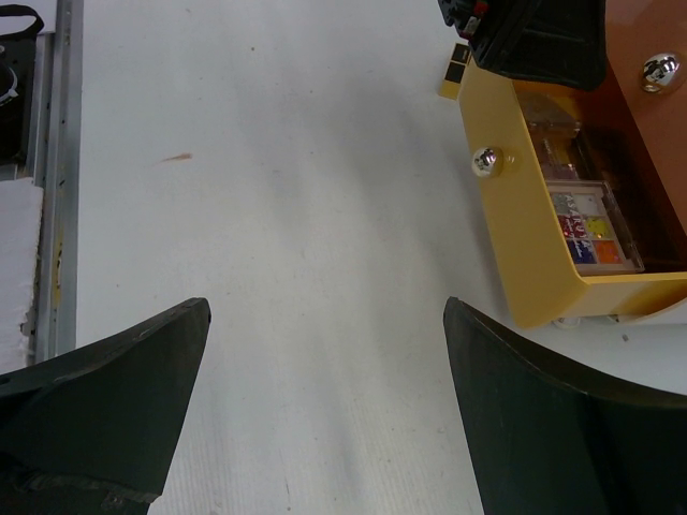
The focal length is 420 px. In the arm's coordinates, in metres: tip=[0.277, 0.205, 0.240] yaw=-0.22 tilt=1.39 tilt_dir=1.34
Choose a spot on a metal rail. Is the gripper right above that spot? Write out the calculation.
Metal rail: at (59, 193)
Going straight down, the gripper lands at: (316, 413)
Gap right in the image ~ -0.275 m
Gap up in the image ~ 0.210 m
Image right, in the arm's axes = (cos(yaw), sin(yaw)) = (cos(-0.22), sin(-0.22)) = (0.976, -0.218)
Image up, in the arm's axes = (-sin(yaw), cos(yaw)) = (0.218, 0.976)
Move = gap right * image right + gap up * image up = -0.275 * (0.976, -0.218) + 0.210 * (0.218, 0.976) = (-0.223, 0.265) m
Goal = tip + move = (0.277, 0.205) + (-0.223, 0.265) = (0.054, 0.470) m
Distance to move = sqrt((-0.223)**2 + 0.265**2) = 0.346 m
Lined up (within 0.02 m)? 0.346 >= 0.02, so no
